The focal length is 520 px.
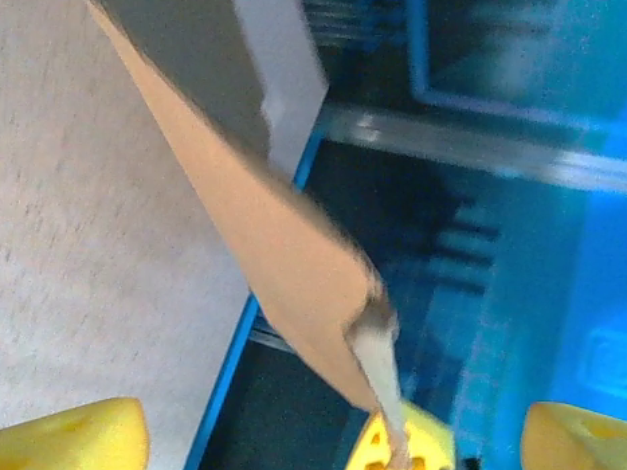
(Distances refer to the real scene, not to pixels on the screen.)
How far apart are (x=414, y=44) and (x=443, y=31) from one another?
0.151ft

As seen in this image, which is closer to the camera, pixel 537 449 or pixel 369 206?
pixel 537 449

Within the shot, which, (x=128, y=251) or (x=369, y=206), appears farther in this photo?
(x=369, y=206)

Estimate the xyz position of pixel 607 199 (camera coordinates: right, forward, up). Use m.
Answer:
(0.412, 0.719, 0.050)

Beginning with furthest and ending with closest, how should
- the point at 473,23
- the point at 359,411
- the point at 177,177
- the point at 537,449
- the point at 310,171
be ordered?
1. the point at 310,171
2. the point at 359,411
3. the point at 473,23
4. the point at 177,177
5. the point at 537,449

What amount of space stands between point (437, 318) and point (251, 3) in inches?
18.25

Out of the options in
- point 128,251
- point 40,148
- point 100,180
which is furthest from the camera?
point 128,251

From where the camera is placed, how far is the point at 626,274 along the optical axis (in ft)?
2.230

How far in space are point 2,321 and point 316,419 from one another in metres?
0.463

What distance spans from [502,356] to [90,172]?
54.9cm

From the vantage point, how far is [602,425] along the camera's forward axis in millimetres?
79

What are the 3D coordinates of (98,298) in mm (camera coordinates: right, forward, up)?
(-177, 432, -52)

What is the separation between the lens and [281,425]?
71.9 cm

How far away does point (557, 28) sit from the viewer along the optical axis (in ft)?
1.801

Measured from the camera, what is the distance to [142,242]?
1.542ft

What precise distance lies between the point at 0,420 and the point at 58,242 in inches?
5.12

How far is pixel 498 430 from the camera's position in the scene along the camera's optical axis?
0.655 meters

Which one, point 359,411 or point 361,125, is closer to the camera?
point 359,411

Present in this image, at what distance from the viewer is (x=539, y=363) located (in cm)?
67.1

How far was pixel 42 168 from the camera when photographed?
0.349 metres

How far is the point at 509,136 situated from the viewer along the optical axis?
0.749 meters

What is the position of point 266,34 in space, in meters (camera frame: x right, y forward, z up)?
(-0.053, 0.588, 0.226)

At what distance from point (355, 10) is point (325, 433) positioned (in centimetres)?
54.4
